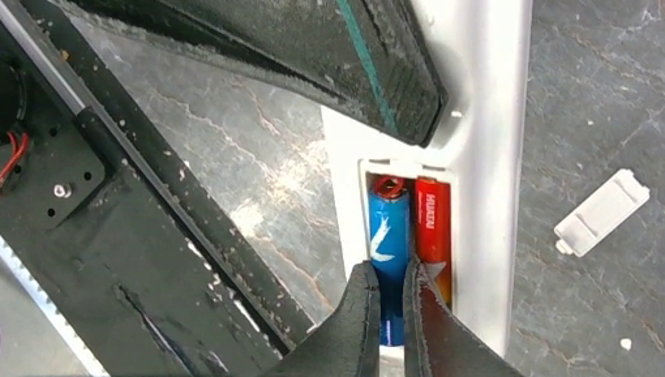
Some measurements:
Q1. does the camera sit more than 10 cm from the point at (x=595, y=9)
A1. yes

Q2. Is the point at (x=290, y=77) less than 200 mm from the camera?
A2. yes

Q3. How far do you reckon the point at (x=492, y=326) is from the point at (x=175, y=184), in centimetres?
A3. I'd say 29.8 cm.

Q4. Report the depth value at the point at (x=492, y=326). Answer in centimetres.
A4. 15.3 cm from the camera.

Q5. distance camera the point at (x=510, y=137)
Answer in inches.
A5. About 4.8 in from the camera.

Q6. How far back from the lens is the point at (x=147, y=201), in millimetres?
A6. Somewhere near 409 mm.

